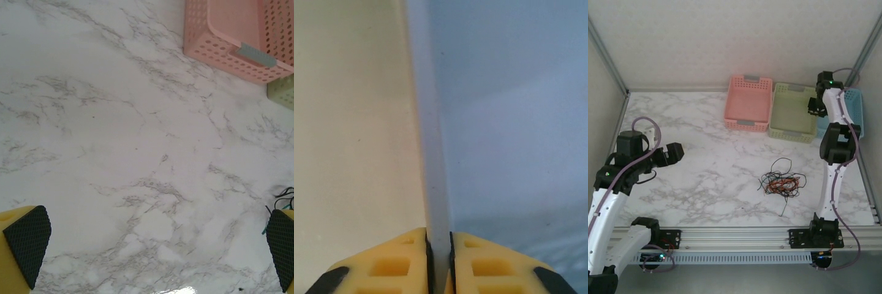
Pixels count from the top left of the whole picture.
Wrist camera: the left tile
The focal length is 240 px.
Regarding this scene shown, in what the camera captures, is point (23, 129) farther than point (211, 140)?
No

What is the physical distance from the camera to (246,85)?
1.535 feet

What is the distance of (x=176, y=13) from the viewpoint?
1.411ft

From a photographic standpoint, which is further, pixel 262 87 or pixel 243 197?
pixel 262 87

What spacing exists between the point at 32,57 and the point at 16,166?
141 millimetres

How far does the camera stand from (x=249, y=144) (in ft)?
1.433

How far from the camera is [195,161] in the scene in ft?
1.243

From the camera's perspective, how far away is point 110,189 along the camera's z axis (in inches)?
12.40

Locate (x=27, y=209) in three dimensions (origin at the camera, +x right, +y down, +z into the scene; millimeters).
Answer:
(-43, 23, 87)

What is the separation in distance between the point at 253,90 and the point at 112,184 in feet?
1.134

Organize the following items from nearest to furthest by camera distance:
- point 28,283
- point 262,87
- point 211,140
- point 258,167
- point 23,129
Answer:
point 28,283, point 23,129, point 211,140, point 258,167, point 262,87

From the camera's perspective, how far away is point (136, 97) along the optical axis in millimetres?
361

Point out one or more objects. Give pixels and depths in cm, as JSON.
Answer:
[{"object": "pink basket", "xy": [243, 37], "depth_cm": 49.4}]

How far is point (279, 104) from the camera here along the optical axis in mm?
499

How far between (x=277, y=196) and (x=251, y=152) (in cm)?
9.5

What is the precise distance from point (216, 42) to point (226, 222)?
0.287 m

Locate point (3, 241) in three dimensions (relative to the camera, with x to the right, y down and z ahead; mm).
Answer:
(-42, 28, 71)

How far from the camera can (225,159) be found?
405 mm
